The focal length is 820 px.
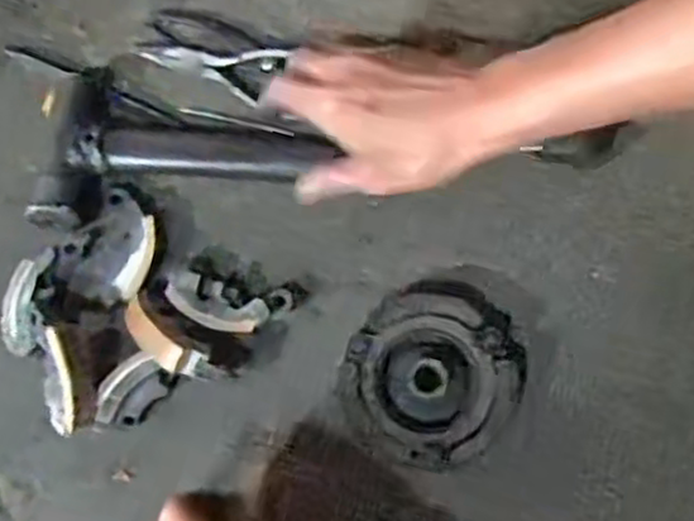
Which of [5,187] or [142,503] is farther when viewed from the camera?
[5,187]

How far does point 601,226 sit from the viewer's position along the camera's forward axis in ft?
1.67

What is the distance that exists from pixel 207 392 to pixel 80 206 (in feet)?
0.47

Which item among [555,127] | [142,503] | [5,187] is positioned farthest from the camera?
[5,187]

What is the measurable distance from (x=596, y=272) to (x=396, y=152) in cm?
16.5

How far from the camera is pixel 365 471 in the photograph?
47.9cm

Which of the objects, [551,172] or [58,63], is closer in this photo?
[551,172]

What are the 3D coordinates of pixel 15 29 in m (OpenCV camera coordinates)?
(-0.229, -0.159, 0.566)

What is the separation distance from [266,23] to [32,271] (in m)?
0.23

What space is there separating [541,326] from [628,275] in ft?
0.21

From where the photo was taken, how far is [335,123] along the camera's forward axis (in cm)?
43.2

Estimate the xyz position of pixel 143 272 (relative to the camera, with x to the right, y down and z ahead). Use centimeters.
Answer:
(-12.5, 0.7, 50.2)

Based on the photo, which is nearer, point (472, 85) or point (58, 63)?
point (472, 85)

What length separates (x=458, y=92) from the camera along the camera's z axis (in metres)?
0.41

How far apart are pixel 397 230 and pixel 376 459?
13.9 centimetres

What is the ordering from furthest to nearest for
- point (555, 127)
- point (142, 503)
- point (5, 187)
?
point (5, 187)
point (142, 503)
point (555, 127)

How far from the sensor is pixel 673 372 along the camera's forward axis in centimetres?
49.4

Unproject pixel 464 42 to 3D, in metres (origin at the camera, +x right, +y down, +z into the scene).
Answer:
(0.080, -0.149, 0.560)

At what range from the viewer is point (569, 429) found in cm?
48.8

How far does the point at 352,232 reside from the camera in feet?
1.69

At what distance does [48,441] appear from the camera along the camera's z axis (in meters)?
0.49

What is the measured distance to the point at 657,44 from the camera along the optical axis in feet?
1.13

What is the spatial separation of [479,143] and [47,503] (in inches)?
12.60
